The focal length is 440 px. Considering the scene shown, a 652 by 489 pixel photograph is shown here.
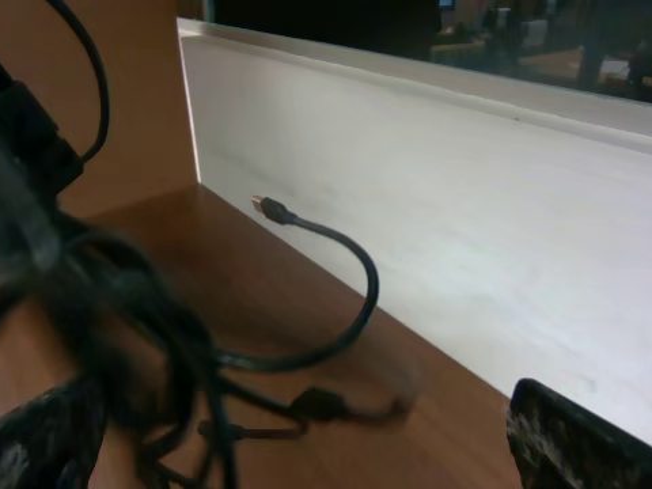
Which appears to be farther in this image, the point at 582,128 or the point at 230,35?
the point at 230,35

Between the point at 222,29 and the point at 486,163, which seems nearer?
the point at 486,163

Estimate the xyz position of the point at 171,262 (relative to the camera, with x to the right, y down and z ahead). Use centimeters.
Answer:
(-30.7, 3.6, 86.7)

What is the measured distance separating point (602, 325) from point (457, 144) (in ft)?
0.83

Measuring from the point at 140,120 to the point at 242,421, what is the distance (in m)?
0.75

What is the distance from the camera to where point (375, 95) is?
608 mm

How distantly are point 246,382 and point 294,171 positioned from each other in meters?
0.39

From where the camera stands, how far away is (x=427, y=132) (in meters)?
0.56

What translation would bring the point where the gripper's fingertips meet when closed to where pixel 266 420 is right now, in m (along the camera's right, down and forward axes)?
(-0.074, 0.194, 0.475)

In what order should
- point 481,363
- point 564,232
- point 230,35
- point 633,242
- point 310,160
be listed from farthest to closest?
point 230,35, point 310,160, point 481,363, point 564,232, point 633,242

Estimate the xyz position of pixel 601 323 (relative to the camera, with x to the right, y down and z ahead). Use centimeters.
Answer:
(29.4, 8.5, 47.8)

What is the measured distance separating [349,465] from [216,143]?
2.509 ft

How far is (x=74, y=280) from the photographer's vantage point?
145 millimetres

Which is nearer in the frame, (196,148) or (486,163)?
(486,163)

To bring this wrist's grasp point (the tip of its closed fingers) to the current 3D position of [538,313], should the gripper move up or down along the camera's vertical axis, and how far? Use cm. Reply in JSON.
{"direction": "down", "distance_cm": 4.7}

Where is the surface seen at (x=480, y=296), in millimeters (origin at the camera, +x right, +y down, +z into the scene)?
(204, 69, 591)

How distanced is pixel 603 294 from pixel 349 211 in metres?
0.38

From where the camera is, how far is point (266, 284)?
815mm

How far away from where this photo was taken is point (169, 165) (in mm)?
1095

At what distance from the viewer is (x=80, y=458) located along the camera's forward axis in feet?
0.27

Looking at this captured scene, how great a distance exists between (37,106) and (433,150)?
456 mm

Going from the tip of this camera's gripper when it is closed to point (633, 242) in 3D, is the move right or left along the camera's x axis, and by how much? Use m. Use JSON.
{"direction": "right", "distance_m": 0.296}

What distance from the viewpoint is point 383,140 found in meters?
0.62

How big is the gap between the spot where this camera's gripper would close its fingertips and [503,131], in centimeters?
46.6

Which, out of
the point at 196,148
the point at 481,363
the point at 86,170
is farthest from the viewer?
the point at 196,148

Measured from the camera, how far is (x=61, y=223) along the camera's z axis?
0.476ft

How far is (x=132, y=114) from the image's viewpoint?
98.5 cm
